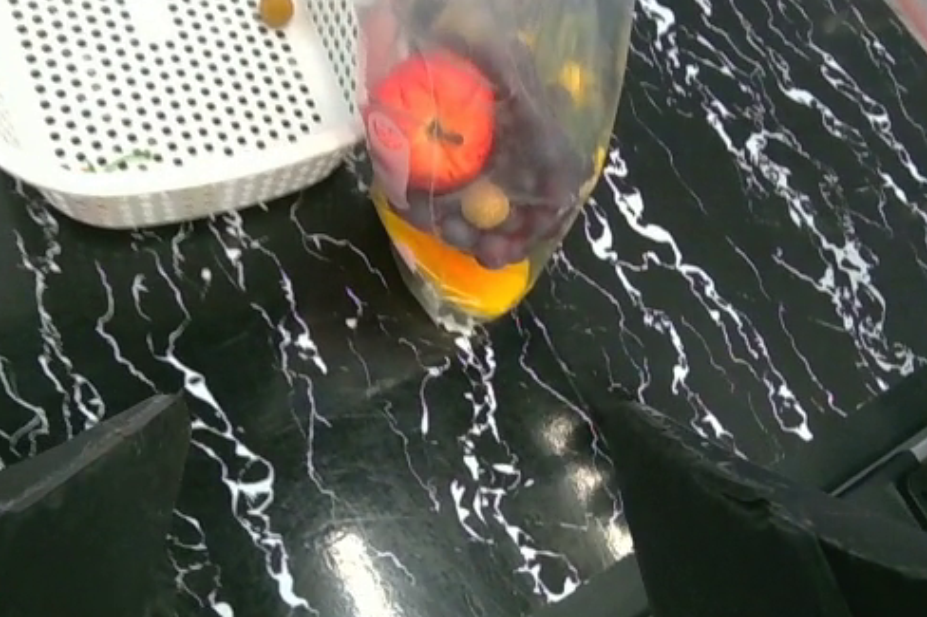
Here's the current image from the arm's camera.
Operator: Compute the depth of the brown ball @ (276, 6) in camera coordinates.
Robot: ~505 mm.
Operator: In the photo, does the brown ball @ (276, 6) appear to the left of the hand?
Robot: Yep.
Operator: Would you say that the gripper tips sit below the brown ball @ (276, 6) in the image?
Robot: Yep.
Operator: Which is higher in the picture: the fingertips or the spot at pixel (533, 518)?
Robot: The fingertips.
